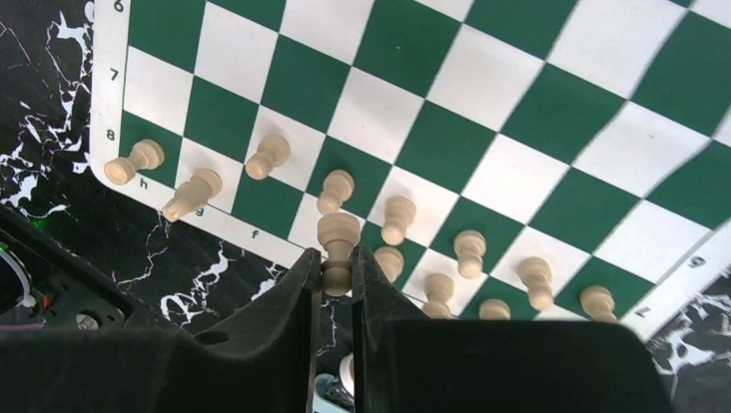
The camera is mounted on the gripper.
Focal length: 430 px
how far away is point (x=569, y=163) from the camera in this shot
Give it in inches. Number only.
7.8
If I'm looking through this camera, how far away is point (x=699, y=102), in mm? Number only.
176
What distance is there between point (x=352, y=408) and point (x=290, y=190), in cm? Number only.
16.0
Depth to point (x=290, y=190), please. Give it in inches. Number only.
9.4
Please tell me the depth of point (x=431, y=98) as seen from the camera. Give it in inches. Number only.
7.8
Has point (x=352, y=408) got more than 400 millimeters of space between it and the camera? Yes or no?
No
